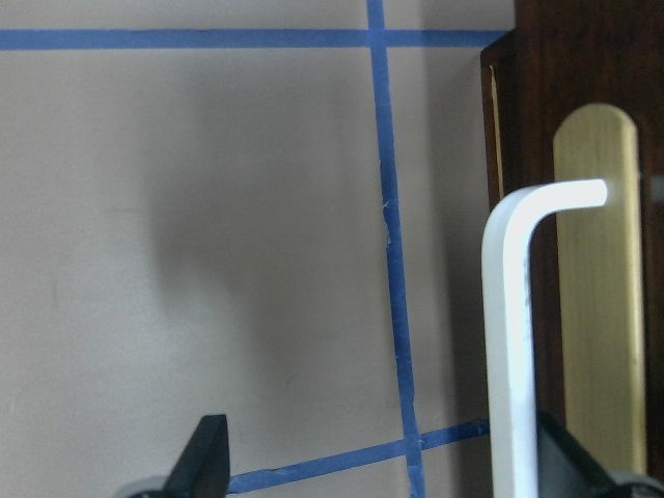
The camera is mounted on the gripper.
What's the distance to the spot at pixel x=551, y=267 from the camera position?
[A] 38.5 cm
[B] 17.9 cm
[B] 17.9 cm
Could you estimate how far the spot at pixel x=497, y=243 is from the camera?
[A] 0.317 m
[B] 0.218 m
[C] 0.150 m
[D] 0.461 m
[C] 0.150 m
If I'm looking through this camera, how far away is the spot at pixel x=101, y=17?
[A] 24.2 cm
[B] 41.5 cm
[A] 24.2 cm
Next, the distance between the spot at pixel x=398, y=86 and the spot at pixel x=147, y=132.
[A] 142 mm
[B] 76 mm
[A] 142 mm
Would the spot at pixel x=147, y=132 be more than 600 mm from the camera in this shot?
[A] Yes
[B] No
[B] No
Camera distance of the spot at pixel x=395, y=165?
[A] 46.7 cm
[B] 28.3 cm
[B] 28.3 cm
